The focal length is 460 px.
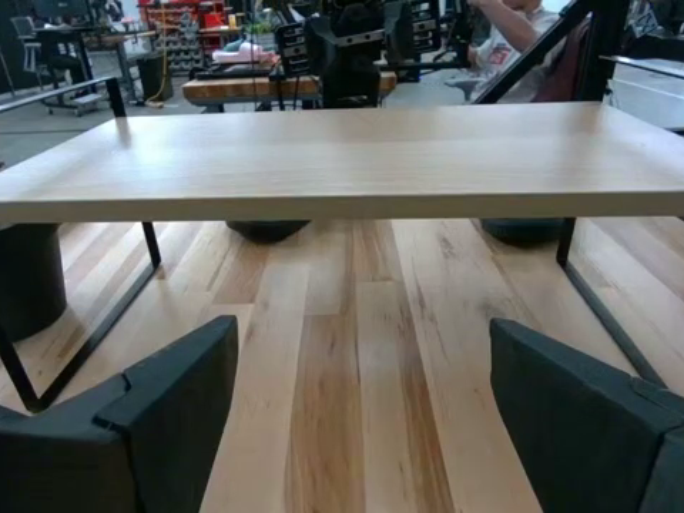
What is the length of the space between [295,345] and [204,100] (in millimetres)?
1641

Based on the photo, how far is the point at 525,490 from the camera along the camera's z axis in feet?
0.784

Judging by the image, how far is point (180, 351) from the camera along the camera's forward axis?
83mm

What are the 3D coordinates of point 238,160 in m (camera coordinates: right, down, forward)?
(-0.059, -0.055, 0.263)

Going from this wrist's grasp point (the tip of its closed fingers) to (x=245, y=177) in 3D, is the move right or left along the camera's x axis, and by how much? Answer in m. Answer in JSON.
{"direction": "left", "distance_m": 0.057}

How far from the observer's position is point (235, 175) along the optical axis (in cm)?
24.2

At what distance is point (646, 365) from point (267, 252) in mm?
336

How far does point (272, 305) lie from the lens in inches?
15.48

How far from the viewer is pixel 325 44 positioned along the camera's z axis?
20.10 inches

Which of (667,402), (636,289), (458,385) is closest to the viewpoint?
(667,402)

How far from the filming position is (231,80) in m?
1.774

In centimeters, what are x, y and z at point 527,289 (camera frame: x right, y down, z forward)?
(16.0, 2.9, 40.2)

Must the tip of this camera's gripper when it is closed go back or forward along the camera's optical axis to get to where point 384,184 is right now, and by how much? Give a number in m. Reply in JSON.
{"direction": "forward", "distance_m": 0.110}

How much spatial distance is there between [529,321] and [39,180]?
0.348 meters

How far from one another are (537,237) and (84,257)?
47.8 centimetres

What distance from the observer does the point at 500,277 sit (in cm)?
42.0

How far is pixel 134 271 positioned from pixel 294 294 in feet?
0.561

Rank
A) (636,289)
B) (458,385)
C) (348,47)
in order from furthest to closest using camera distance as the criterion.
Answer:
1. (348,47)
2. (636,289)
3. (458,385)

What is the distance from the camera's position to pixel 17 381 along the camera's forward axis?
281 mm

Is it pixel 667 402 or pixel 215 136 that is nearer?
pixel 667 402

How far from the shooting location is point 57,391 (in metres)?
0.310

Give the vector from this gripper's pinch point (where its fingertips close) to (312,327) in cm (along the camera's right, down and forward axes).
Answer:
(-3.1, 3.6, 25.6)

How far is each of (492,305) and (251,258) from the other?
0.773 feet

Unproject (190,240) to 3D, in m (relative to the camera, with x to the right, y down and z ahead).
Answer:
(-0.169, -0.018, 0.510)

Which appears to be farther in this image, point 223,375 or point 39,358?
point 39,358

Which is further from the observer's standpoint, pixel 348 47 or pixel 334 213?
pixel 348 47

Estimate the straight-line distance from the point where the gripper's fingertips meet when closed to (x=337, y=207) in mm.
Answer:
113
